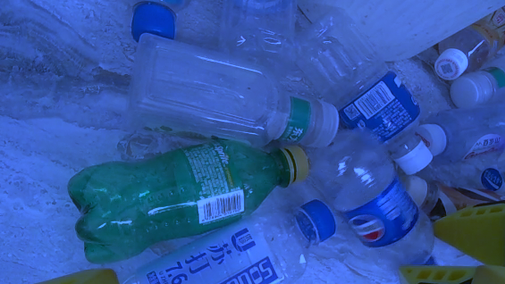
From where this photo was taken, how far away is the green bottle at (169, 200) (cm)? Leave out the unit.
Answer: 21.4
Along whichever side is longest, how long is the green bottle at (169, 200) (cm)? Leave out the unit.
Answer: 13.9
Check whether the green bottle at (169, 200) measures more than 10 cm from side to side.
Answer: no
